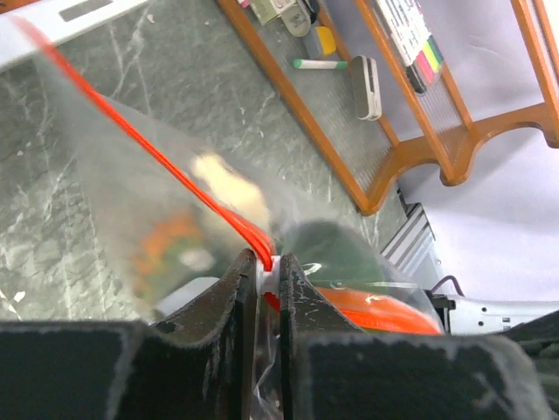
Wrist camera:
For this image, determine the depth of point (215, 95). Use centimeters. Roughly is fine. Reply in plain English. The depth of point (215, 95) is 47 centimeters.
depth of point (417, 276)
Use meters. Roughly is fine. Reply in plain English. Point (417, 276) lies at roughly 0.74 meters from the camera.
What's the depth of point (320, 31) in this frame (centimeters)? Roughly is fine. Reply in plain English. In camera coordinates, point (320, 31) has a depth of 56 centimeters.
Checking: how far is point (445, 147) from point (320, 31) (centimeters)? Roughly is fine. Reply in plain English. In the real scene, point (445, 147) and point (320, 31) are separated by 25 centimeters, point to point.
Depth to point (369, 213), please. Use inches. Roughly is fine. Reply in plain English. In camera coordinates, point (369, 213) has a depth of 24 inches.
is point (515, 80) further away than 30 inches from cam no
